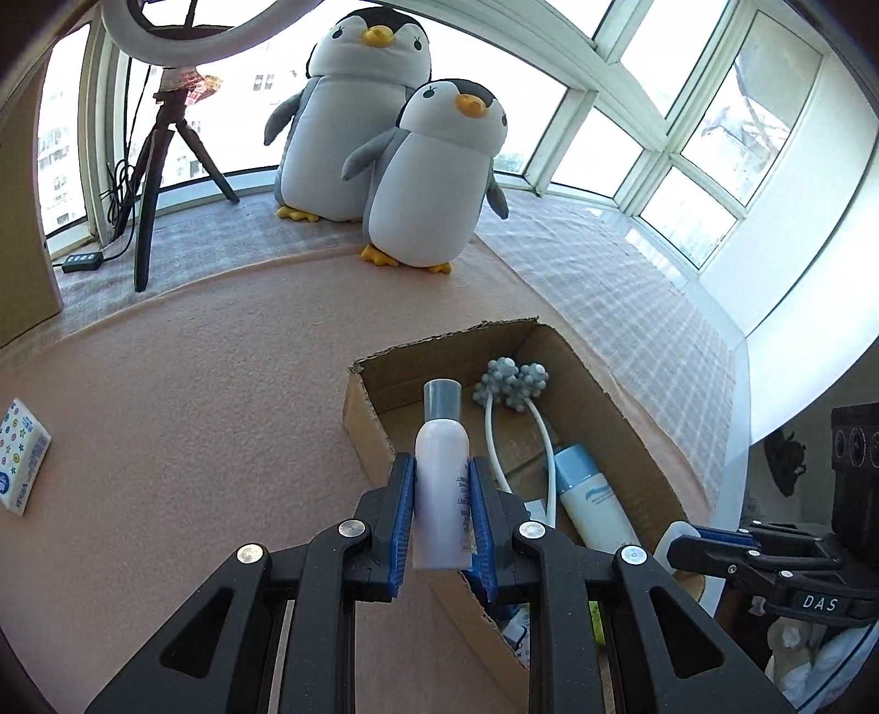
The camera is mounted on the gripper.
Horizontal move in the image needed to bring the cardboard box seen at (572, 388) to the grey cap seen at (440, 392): left.
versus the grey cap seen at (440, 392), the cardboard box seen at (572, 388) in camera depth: farther
